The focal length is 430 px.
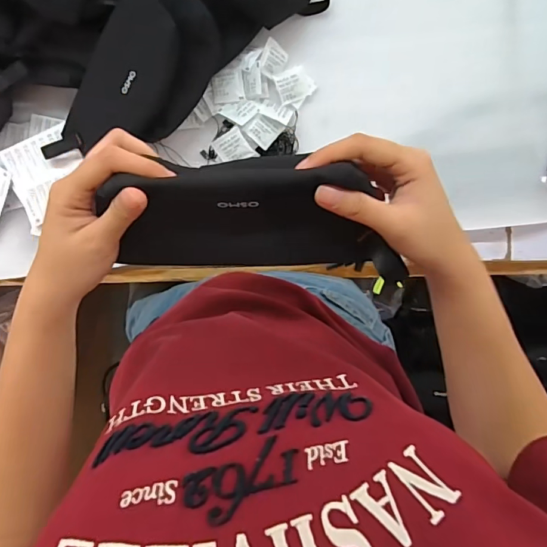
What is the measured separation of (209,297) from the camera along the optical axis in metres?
0.411

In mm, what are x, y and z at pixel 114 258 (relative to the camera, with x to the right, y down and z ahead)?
(-107, -12, 285)

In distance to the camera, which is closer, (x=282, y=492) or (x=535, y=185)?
(x=282, y=492)

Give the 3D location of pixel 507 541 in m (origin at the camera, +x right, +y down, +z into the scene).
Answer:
(0.100, 0.113, 0.208)

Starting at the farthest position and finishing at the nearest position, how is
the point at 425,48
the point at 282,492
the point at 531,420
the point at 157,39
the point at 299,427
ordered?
the point at 425,48 → the point at 157,39 → the point at 531,420 → the point at 299,427 → the point at 282,492

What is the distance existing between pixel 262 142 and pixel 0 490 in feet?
1.336

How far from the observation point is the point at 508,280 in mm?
829

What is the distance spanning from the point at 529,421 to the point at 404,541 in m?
0.196

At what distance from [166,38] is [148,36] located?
0.021m

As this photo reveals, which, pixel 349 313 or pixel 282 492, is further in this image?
pixel 349 313

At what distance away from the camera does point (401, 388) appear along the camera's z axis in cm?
37.9

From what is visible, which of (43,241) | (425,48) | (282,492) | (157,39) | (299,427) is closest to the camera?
(282,492)

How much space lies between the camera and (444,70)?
1.674 ft

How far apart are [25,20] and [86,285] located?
0.347 m

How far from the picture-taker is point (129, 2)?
41.5cm

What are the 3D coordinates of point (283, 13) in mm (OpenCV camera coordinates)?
(11, -308, 465)

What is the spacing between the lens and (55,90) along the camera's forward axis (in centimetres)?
51.6

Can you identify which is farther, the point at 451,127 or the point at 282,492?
the point at 451,127

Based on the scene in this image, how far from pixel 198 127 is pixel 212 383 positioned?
1.150 ft

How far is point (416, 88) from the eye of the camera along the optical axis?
0.529 m

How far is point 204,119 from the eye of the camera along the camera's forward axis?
0.519 metres

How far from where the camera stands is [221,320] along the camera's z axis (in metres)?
0.365

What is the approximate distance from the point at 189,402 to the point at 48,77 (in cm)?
42.7
